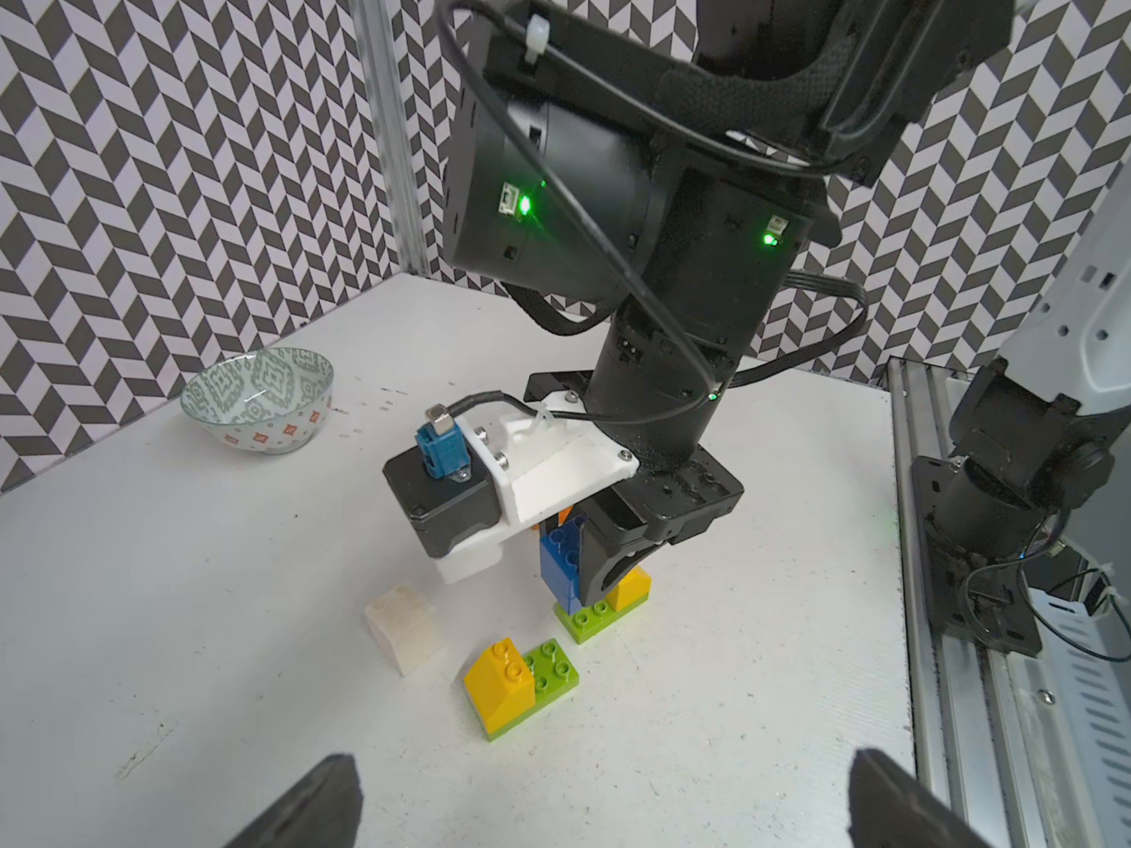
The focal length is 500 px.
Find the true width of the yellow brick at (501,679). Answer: Approximately 3.9 cm.
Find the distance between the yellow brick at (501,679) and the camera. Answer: It's 28.2 cm away.
